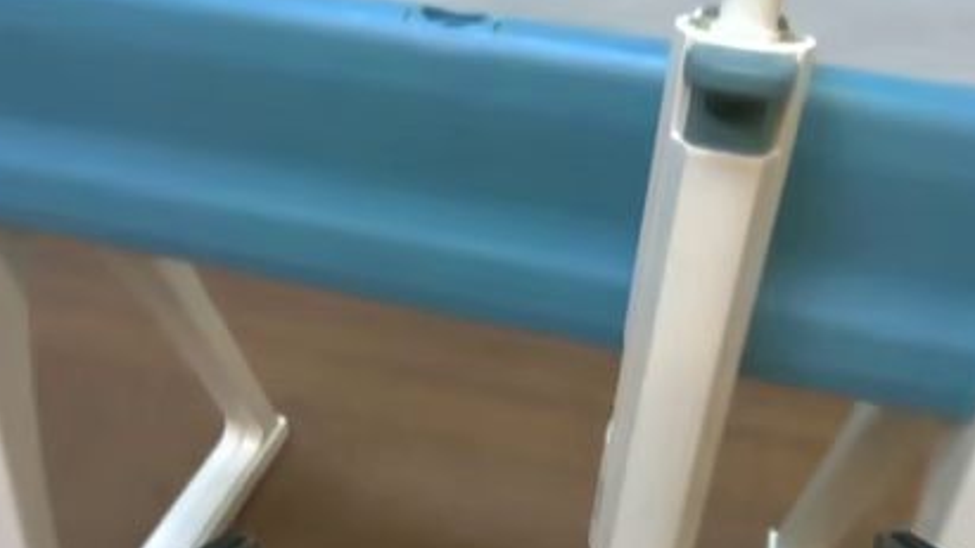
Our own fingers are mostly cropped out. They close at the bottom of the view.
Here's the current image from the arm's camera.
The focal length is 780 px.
1. how much left or right till im lined up with the pipette at (701,326)
(a) 26 millimeters to the left (b) 26 millimeters to the right
b
2. Give the along-axis distance from the fingertip plane to the pipette at (701,326).
(a) 111 millimeters (b) 63 millimeters
b
